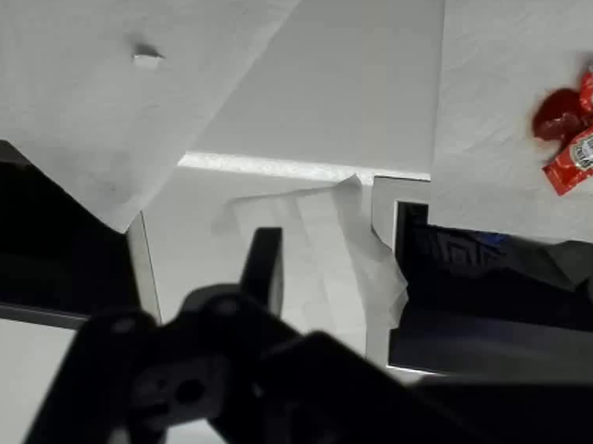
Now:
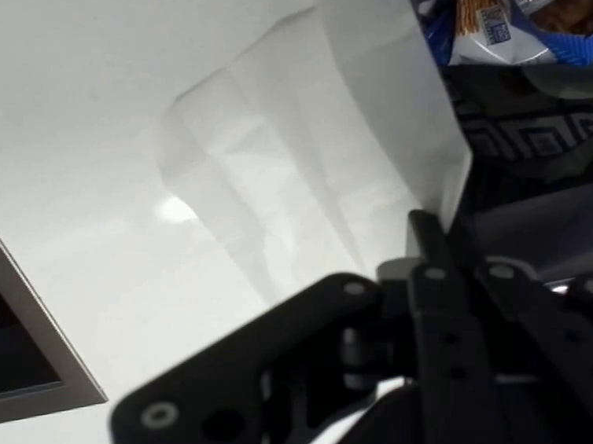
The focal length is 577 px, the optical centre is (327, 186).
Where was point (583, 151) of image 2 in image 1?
[481, 268]
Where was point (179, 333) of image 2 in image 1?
hidden
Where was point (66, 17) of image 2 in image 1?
[243, 176]
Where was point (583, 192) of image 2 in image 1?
[459, 319]
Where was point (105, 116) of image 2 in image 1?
[240, 221]
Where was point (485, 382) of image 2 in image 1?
on the gripper
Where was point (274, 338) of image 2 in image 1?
on the gripper
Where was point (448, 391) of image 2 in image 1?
on the gripper
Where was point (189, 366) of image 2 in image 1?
on the gripper
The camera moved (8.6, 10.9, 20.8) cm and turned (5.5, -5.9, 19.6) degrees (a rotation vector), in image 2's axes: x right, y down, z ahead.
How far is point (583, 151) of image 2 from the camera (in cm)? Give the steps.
Match in image 1: (481, 268)
Lens distortion: small
Without the rotation = (481, 268) rotated by (-5.5, 5.9, -19.6) degrees = (578, 258)
Parallax in y = 258 - 151 = 107 px
Pixels from centre = 258 - 186 = 72 px
Depth = (focal length * move down - pixels from centre * move ahead) / parallax = (577 * 10.9 - 72 * 20.8) / 107 = (6289.3 - 1497.6) / 107 = 4791.7 / 107 = 44.8 cm
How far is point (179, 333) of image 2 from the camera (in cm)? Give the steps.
Match in image 1: hidden, so can't triangulate
Depth by eye ~ 27.5 cm
